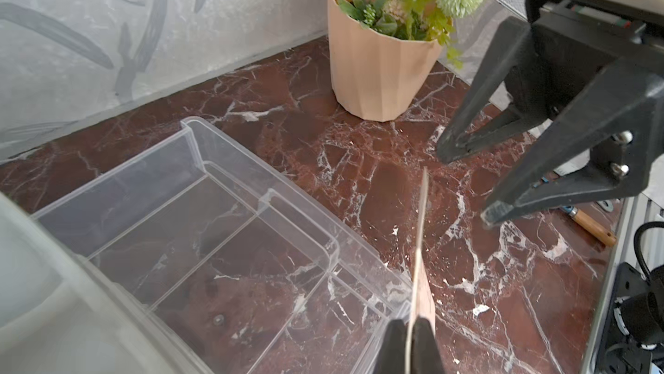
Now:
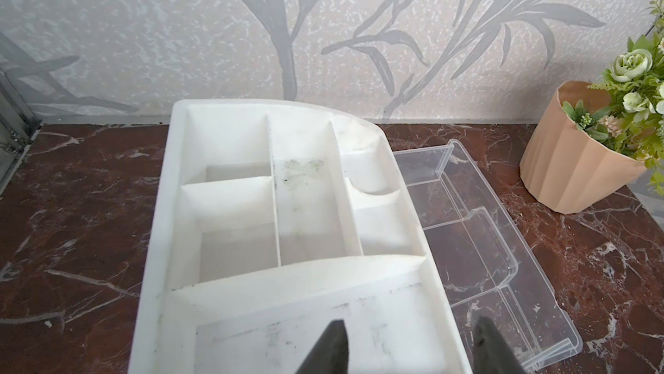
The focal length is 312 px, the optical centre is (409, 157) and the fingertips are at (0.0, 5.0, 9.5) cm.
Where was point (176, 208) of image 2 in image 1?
out of view
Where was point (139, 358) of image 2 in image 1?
out of view
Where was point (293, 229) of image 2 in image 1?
out of view
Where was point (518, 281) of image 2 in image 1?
[345, 250]
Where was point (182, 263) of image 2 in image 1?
out of view
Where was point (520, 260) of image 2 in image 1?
[335, 234]
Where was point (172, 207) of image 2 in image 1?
out of view
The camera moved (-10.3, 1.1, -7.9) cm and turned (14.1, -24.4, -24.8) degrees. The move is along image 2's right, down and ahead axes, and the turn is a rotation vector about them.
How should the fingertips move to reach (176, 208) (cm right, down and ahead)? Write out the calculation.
Same point in image 1: out of view, so can't triangulate
Depth ≈ 18.1 cm
Right of the camera ≈ -13.5 cm
Down from the camera ≈ 2.7 cm
From the fingertips = (right, down, depth) − fingertips = (-13.5, 2.7, 18.1) − (0.0, 5.0, 9.5) = (-13.5, -2.3, 8.6) cm
Between the fingers? no
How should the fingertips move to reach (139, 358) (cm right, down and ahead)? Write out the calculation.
Same point in image 1: out of view, so can't triangulate
Depth ≈ 13.4 cm
Right of the camera ≈ -11.7 cm
Down from the camera ≈ 8.1 cm
From the fingertips = (right, down, depth) − fingertips = (-11.7, 8.1, 13.4) − (0.0, 5.0, 9.5) = (-11.7, 3.1, 3.9) cm
Between the fingers? no
